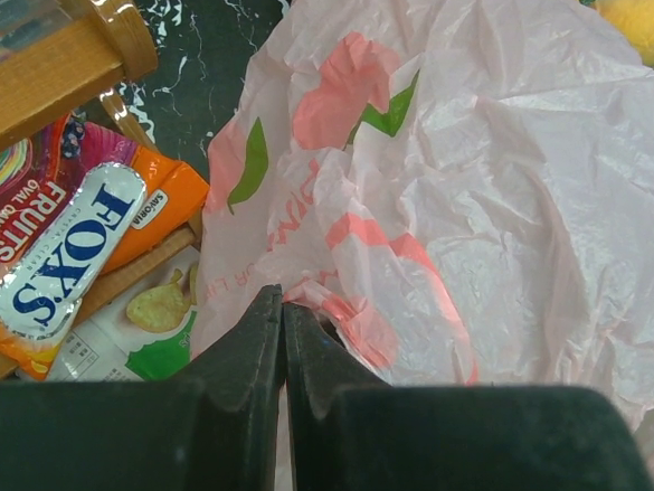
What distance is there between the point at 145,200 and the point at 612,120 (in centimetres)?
21.6

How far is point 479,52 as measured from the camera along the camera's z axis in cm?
21.5

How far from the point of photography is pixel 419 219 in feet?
0.588

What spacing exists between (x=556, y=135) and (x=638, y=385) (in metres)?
0.100

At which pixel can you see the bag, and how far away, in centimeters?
(517, 171), 19.5 centimeters

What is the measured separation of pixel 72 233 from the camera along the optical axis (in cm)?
22.6

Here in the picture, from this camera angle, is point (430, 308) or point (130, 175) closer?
point (430, 308)

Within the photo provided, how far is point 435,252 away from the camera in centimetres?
17.6

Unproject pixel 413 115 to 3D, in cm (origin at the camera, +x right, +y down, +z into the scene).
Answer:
(3.4, -5.2, 19.6)

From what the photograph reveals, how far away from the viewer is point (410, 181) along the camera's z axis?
0.184m

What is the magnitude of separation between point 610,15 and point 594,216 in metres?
0.348

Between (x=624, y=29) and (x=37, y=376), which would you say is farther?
(x=624, y=29)

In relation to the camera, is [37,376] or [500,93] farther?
[37,376]

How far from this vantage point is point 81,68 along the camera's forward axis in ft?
0.446

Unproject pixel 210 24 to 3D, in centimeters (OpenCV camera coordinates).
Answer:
(-11.3, -21.5, 45.8)

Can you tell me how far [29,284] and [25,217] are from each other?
0.033m

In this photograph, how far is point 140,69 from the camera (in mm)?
145

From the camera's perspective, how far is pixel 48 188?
0.227m
